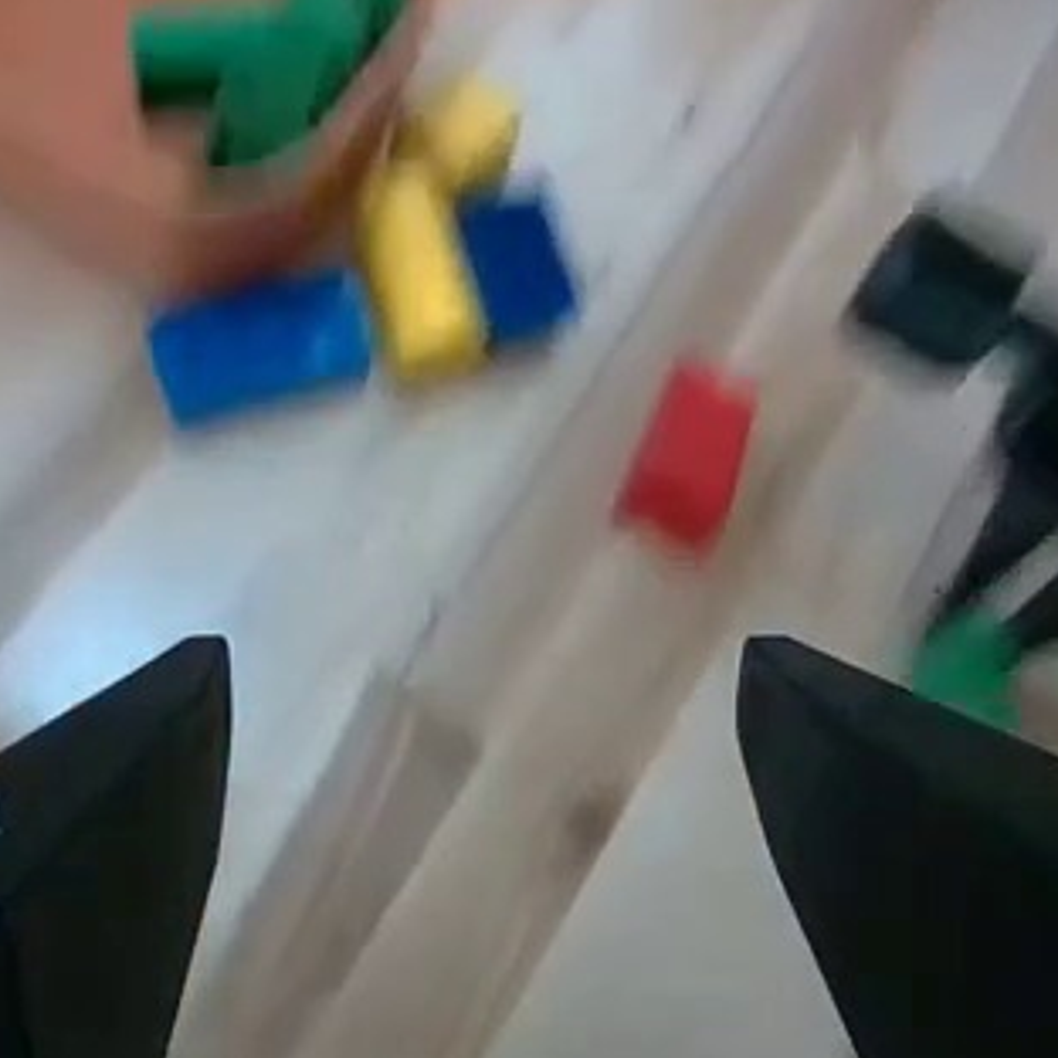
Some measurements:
Taking error as where the robot ended minus where it should be, in image x increasing rightward: if it should be at the small blue block at <269, 344> but ended at the red block at <683, 479>, is the error positive or negative?
positive
Looking at the front of a transparency of this image, is the small blue block at <269, 344> on the right or left of the red block at <683, 479>?
left
With image rows numbered from the top starting at zero, is the row number of the small yellow block at <418, 272> smaller than that of the red block at <683, 479>?
yes
